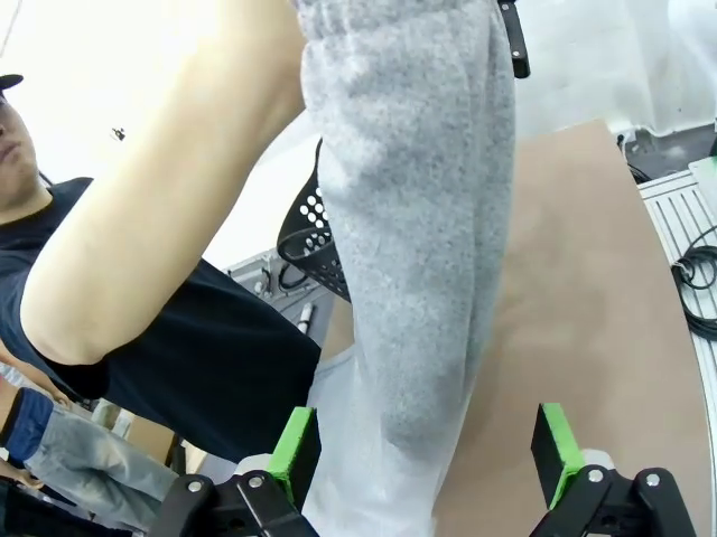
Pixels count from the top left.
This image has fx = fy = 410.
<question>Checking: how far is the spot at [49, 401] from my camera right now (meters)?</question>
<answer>1.479 meters</answer>
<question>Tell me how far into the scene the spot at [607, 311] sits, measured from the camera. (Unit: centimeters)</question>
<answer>45.5 centimeters</answer>
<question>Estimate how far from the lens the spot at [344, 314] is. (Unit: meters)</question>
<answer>0.751 meters</answer>
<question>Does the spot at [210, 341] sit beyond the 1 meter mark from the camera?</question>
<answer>no</answer>
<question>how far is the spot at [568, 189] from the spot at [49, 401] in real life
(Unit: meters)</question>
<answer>2.167 meters</answer>
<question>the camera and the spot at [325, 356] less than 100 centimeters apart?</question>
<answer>yes</answer>
